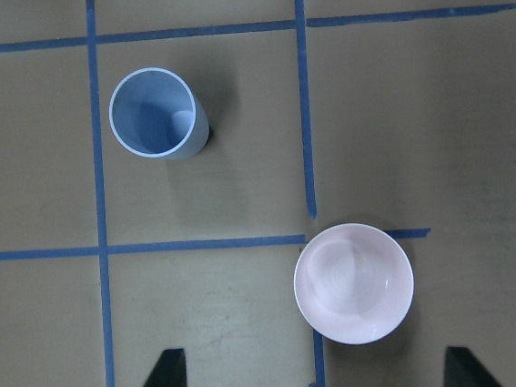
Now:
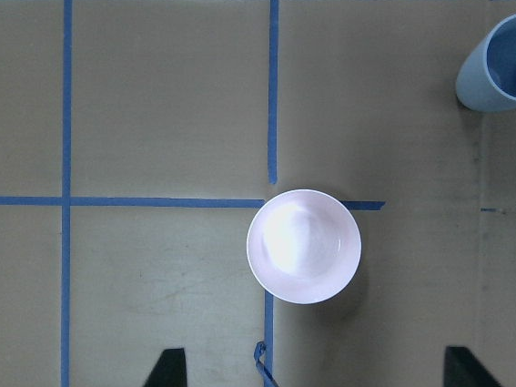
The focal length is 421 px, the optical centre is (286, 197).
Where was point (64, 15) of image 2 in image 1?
[88, 63]
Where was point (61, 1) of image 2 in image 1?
[85, 48]
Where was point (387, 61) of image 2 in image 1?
[421, 83]
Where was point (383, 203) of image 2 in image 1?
[429, 230]
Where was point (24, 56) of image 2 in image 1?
[50, 106]
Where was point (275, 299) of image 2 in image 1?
[324, 338]
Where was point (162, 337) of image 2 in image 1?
[210, 384]
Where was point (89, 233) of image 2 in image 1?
[128, 282]
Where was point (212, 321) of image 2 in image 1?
[260, 365]
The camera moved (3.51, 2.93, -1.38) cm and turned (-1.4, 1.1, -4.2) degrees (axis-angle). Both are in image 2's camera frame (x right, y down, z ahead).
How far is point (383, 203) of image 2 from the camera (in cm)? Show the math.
In image 1: (429, 230)
Lens distortion: small
With the camera's turn undone = (429, 230) rotated by (1.4, -1.1, 4.2) degrees = (417, 230)
Shift in x = 417 - 383 = 34 px
Pixels from centre = 417 - 286 = 131 px
Depth = (focal length * move right - pixels from centre * move ahead) / shift = (421 * 3.51 - 131 * (-1.38)) / 34 = (1477.71 - (-180.78)) / 34 = 1658.49 / 34 = 48.8 cm
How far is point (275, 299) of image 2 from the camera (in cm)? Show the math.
In image 1: (324, 338)
Lens distortion: small
With the camera's turn undone = (324, 338) rotated by (1.4, -1.1, 4.2) degrees = (306, 329)
Shift in x = 306 - 275 = 31 px
Pixels from centre = 306 - 286 = 20 px
Depth = (focal length * move right - pixels from centre * move ahead) / shift = (421 * 3.51 - 20 * (-1.38)) / 31 = (1477.71 - (-27.6)) / 31 = 1505.31 / 31 = 48.6 cm
